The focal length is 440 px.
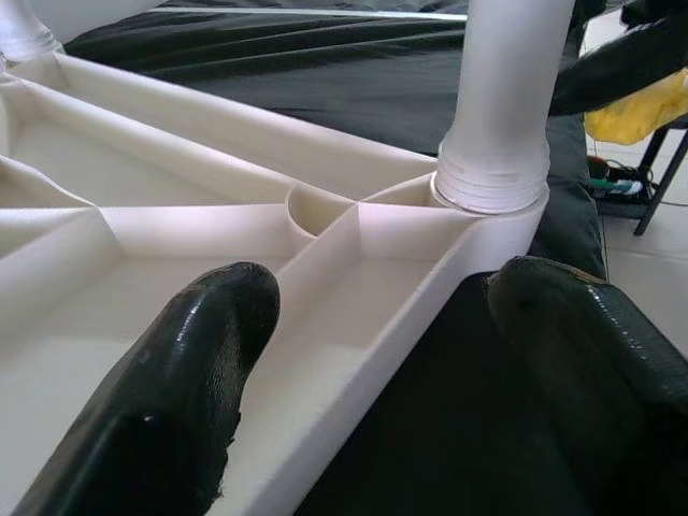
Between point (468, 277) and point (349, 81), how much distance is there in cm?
29.4

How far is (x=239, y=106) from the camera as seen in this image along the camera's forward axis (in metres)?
0.308

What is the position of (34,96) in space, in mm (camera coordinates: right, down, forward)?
(-255, -130, 356)

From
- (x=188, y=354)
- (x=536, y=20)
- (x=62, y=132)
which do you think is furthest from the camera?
(x=62, y=132)

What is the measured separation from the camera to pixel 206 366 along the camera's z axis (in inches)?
2.58

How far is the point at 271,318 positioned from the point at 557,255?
195mm

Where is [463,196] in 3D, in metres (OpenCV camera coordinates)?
(0.054, -0.028, 0.208)

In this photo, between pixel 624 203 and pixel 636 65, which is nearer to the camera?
pixel 636 65

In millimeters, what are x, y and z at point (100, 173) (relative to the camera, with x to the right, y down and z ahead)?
(-175, -58, 309)

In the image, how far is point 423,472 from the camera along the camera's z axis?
0.162 m

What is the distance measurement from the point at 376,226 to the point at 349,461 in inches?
4.28

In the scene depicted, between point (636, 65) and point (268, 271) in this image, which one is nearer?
point (268, 271)

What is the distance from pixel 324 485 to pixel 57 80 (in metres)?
0.419

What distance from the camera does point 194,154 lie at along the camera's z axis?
28.2cm

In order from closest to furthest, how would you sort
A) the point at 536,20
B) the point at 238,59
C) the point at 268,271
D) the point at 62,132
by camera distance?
1. the point at 268,271
2. the point at 536,20
3. the point at 62,132
4. the point at 238,59

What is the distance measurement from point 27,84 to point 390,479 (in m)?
0.403

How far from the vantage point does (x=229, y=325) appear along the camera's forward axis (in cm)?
7.6

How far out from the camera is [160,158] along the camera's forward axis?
0.304 metres

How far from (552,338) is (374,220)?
5.75 inches

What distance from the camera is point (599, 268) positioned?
235mm

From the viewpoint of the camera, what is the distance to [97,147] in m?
0.338

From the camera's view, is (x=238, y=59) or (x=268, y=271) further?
(x=238, y=59)

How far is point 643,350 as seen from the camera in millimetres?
62
